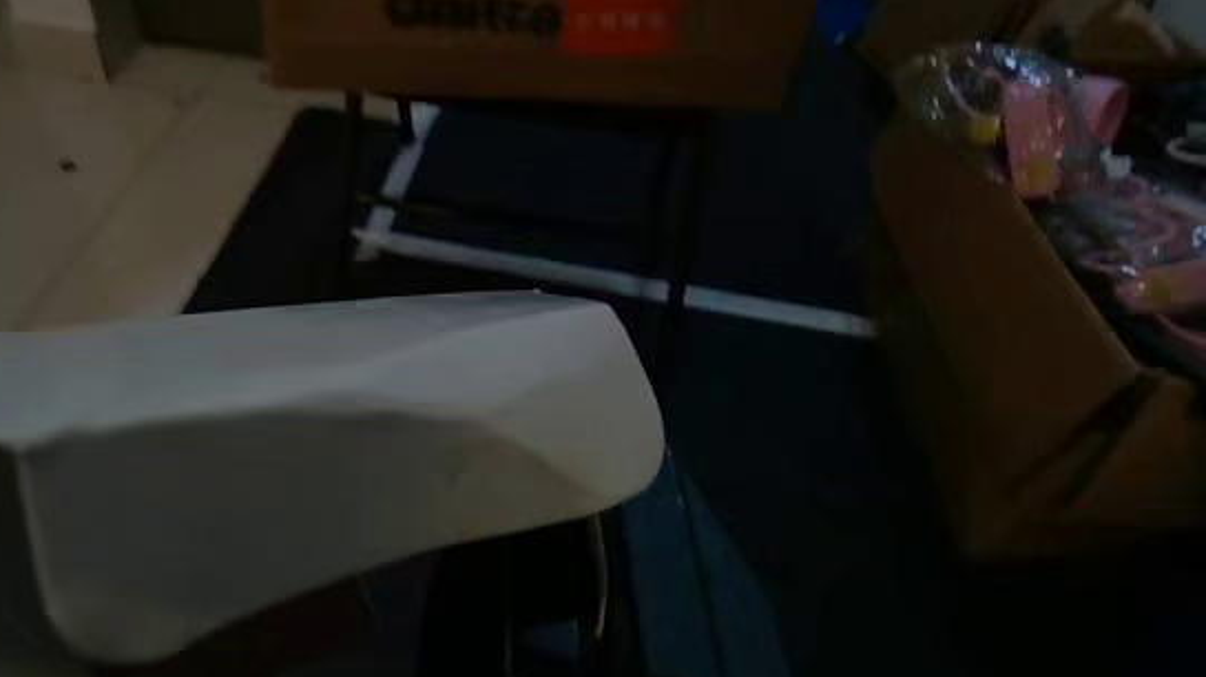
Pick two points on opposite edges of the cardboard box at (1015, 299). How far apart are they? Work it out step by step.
Real size ≈ 39.8 cm
Edges: (968, 162), (1100, 545)
Size in the image = √((1100 − 968)² + (545 − 162)²) = 405 px
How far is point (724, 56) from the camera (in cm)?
80.4
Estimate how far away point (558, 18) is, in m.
0.766
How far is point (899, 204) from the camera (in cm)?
104.6
